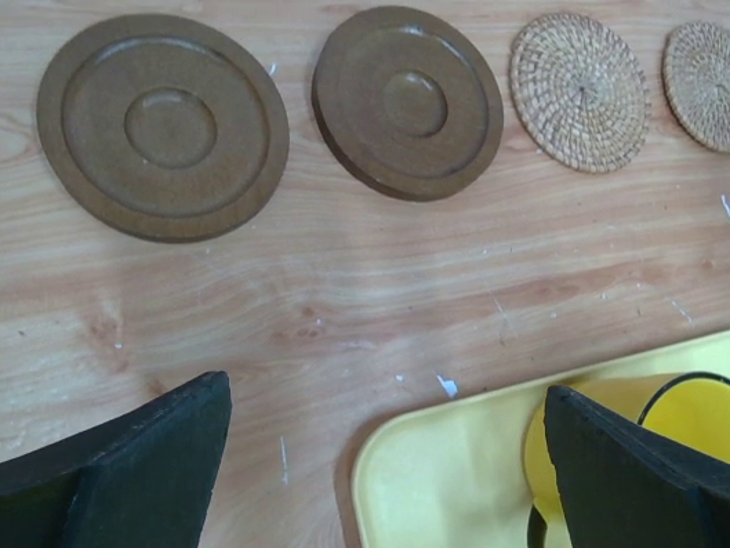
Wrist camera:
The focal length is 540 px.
Which has the larger depth value, the dark coaster at column 163, row 119 or the woven coaster at column 577, row 79?
Answer:
the woven coaster
How wide do my fingers need to spread to hold the dark coaster at column 163, row 119? [cm]
Answer:
~10.8 centimetres
